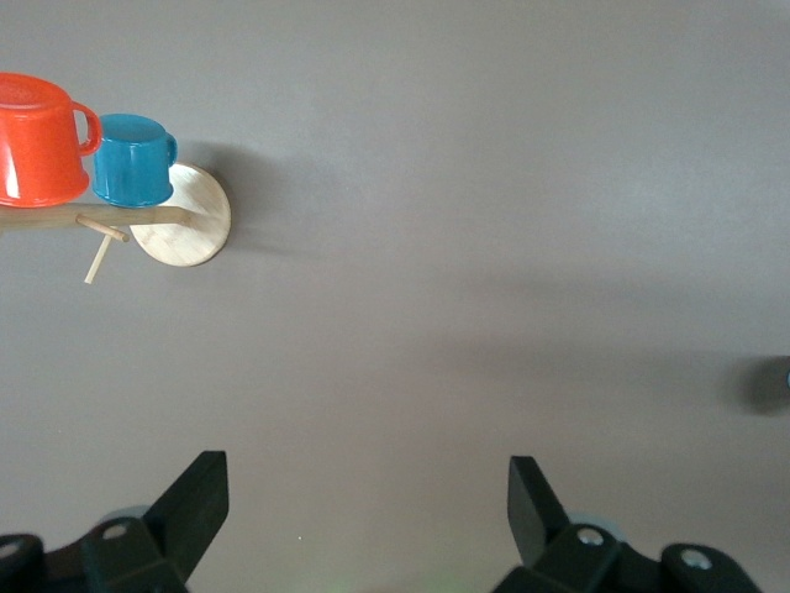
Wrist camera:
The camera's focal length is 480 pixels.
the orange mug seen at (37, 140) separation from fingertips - 334 mm
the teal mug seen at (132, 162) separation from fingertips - 425 mm
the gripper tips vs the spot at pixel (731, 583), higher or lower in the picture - higher
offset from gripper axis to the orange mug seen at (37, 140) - left: 237 mm, up: 158 mm
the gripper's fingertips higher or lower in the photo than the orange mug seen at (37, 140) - lower
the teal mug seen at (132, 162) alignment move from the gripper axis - left: 244 mm, up: 169 mm
